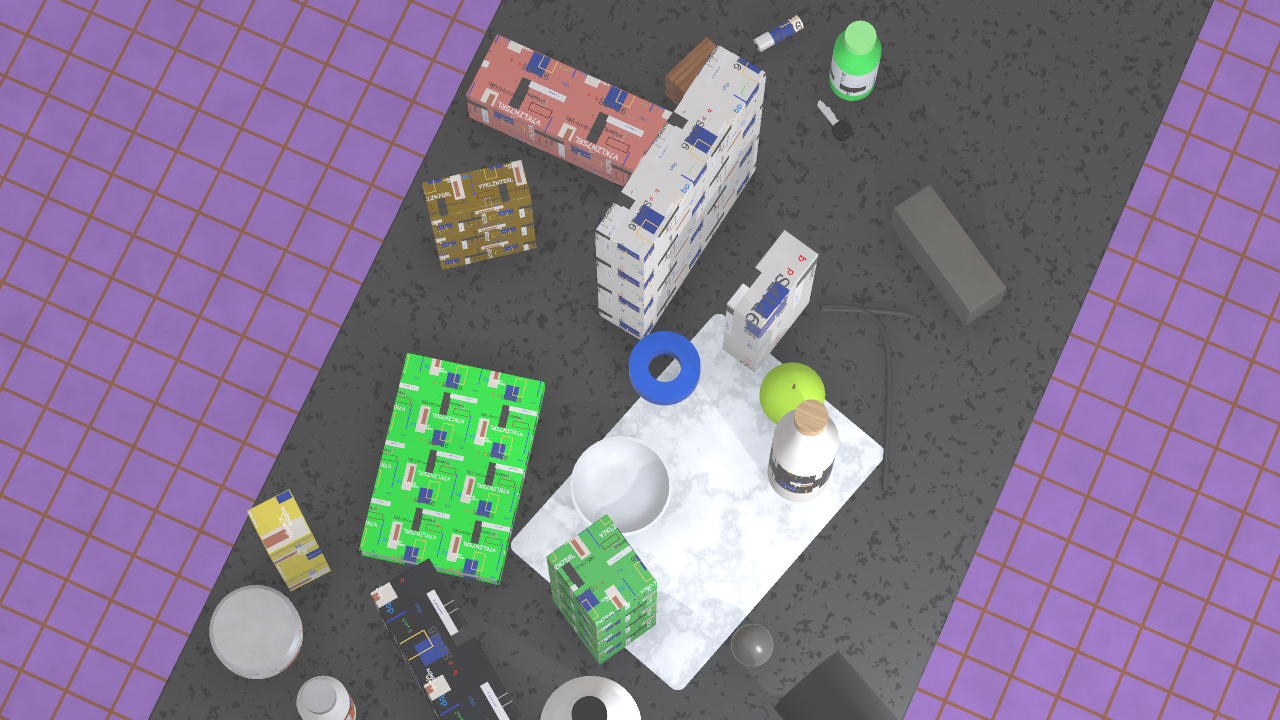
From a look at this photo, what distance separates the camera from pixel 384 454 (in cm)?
301.0

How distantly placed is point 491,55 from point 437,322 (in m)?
0.26

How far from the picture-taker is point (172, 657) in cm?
377.3

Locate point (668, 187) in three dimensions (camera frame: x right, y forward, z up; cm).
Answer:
(2.5, 280.1, 15.3)

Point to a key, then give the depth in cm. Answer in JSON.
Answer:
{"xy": [837, 124], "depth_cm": 311.5}

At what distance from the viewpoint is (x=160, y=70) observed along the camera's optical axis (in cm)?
395.7

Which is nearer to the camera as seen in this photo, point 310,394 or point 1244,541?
point 310,394

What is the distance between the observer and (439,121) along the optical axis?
3.94 metres

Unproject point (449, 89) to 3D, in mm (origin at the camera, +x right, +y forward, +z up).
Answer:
(-238, 3951, 338)

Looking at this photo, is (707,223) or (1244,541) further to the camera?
(1244,541)

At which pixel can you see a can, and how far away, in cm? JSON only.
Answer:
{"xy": [256, 632], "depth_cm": 295.7}

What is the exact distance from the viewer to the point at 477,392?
3025 mm

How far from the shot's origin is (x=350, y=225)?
12.817 ft

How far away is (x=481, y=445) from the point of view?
3.01 metres

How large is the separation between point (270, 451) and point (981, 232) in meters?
1.10

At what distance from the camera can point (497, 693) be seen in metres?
2.77

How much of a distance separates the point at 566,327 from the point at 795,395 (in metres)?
0.24

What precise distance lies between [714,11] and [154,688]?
116.1 centimetres

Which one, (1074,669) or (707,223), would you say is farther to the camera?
(1074,669)
